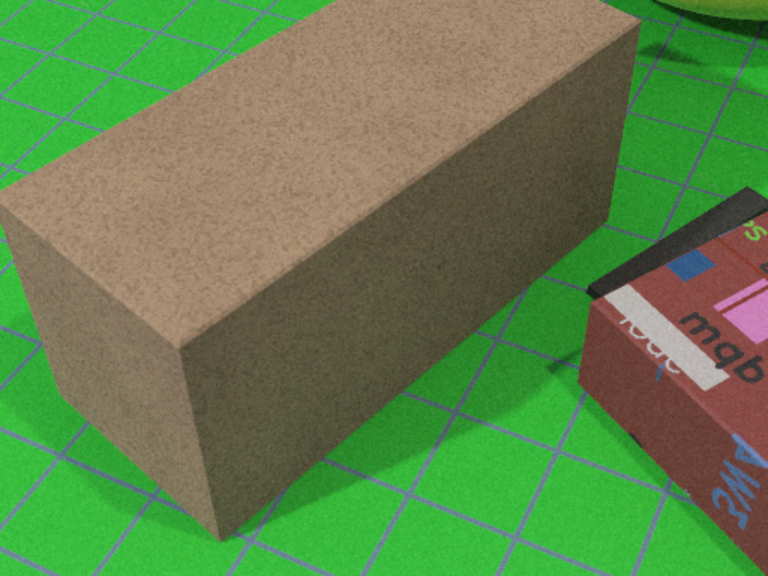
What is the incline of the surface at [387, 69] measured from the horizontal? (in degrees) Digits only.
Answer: 0
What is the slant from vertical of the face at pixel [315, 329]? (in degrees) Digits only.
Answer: 0
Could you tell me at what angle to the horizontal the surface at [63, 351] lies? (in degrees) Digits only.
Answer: 90
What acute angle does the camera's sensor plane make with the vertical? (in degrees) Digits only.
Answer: 46
